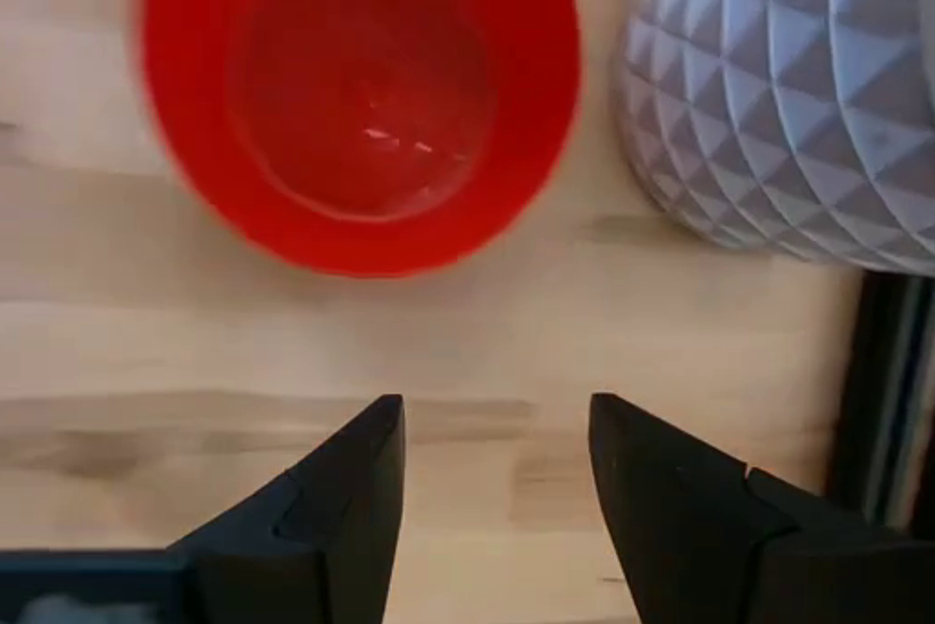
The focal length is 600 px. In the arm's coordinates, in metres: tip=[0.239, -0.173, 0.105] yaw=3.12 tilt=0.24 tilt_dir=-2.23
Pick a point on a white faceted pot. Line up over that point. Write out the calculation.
White faceted pot: pixel (813, 126)
Where the gripper would land: (437, 322)
Gap right in the picture: about 0.075 m
Gap up in the picture: about 0.059 m
Picture right, in the arm's axes = (cos(yaw), sin(yaw)) = (cos(3.12), sin(3.12)) = (-1.000, 0.022)
Picture up, in the arm's axes = (-sin(yaw), cos(yaw)) = (-0.022, -1.000)
Move = gap right * picture right + gap up * picture up = 0.075 * (-1.000, 0.022) + 0.059 * (-0.022, -1.000) = (-0.076, -0.057) m
Goal = tip + move = (0.239, -0.173) + (-0.076, -0.057) = (0.163, -0.230) m
Length of the move = sqrt((-0.076)^2 + (-0.057)^2) = 0.095 m
Already lined up (within 0.02 m)? 0.095 >= 0.02, so no
